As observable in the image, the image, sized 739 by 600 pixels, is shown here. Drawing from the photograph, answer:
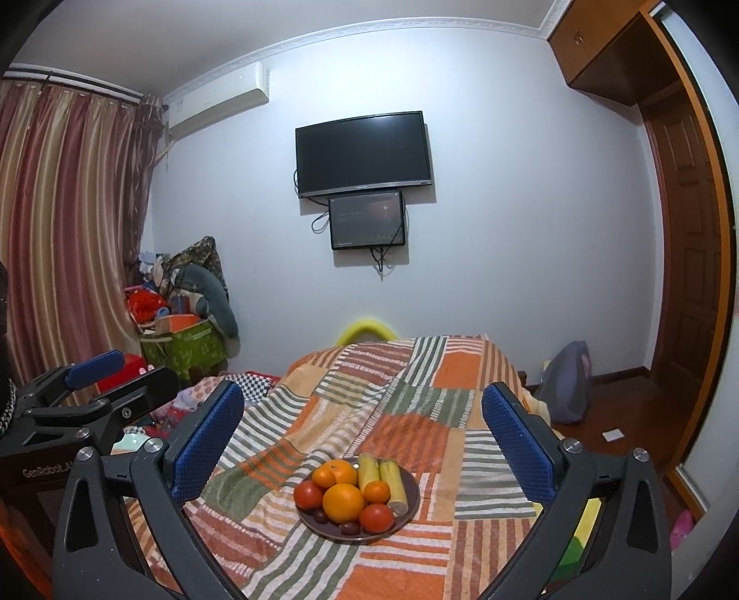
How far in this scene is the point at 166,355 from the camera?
139.1 centimetres

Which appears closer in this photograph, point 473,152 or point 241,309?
point 473,152

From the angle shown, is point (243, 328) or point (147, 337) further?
point (243, 328)

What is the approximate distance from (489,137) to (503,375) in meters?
1.316

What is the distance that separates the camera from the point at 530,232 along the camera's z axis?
53.27 inches

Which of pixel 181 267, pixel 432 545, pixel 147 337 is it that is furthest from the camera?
pixel 181 267

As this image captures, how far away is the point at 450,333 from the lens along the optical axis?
5.107 ft

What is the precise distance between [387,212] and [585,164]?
132.1cm

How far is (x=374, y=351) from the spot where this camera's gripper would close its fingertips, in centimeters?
75.0

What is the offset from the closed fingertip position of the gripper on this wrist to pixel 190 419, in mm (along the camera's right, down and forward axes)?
(-63, 5, -45)

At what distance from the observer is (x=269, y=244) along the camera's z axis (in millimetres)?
1644

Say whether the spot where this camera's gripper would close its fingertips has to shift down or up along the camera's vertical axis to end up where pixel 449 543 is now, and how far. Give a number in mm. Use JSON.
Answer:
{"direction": "down", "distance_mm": 282}

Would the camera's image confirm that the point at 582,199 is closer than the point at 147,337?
Yes

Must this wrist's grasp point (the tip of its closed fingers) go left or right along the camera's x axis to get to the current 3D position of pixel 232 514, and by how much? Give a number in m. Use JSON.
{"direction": "left", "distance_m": 0.204}

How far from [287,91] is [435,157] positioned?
1.051 metres

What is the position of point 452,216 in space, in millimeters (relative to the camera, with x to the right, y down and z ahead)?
(489, -482, 1424)

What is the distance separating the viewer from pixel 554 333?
4.705ft

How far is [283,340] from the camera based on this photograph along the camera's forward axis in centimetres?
175.7

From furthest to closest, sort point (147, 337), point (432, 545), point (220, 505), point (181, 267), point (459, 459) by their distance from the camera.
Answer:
point (181, 267)
point (147, 337)
point (459, 459)
point (220, 505)
point (432, 545)

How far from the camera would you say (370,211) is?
4.664 ft

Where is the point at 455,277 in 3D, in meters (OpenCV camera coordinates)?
(0.511, -0.158, 1.490)

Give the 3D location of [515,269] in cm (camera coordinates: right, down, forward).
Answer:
(85.5, -20.2, 141.3)

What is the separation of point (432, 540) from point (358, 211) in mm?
1415

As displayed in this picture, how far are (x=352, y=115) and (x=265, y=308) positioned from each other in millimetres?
1296

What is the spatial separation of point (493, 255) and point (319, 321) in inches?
42.02

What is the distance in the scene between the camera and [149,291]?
1537 millimetres

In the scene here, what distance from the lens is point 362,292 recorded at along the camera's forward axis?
160.3 cm
